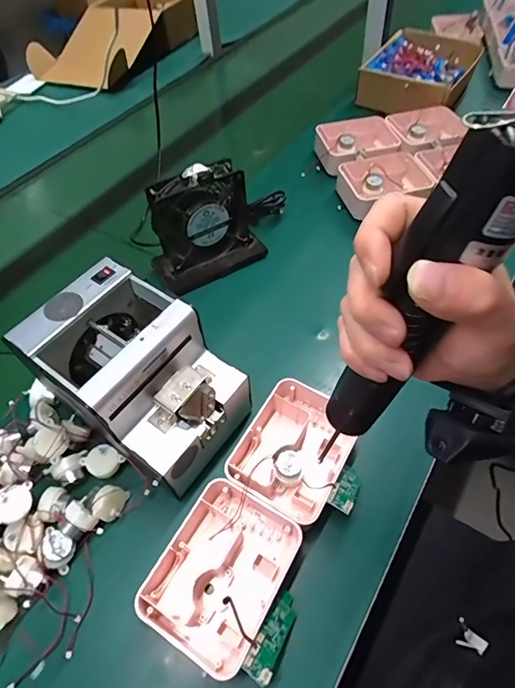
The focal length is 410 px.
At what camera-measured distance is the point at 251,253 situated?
23.81 inches

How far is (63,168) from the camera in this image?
80.7cm

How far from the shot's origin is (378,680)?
398 mm

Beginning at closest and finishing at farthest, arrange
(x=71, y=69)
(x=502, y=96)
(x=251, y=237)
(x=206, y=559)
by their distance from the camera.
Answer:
(x=206, y=559), (x=251, y=237), (x=502, y=96), (x=71, y=69)

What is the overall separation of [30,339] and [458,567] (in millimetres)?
512

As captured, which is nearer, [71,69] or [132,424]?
[132,424]

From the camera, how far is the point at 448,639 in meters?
0.420

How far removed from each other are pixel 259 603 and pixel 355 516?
12.5cm

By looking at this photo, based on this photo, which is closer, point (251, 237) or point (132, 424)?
point (132, 424)

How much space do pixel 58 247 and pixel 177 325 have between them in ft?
1.489

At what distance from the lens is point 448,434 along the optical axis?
0.824 feet

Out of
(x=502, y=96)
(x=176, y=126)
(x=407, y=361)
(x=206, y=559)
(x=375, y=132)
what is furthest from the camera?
(x=176, y=126)

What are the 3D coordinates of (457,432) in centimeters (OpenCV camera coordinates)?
(12.0, 5.3, 24.7)

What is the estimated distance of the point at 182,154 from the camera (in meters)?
1.387

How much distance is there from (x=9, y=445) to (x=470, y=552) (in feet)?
1.733

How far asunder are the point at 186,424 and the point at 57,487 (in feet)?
0.500

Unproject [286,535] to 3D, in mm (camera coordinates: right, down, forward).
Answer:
(27, 181, 389)

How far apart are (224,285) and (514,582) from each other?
0.502 m

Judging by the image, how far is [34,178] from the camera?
0.787 metres

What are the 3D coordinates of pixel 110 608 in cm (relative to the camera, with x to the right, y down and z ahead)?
(-13.7, 24.5, 38.1)

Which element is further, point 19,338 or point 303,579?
point 303,579

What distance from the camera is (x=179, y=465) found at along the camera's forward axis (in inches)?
14.91

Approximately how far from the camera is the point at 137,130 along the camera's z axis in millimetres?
902
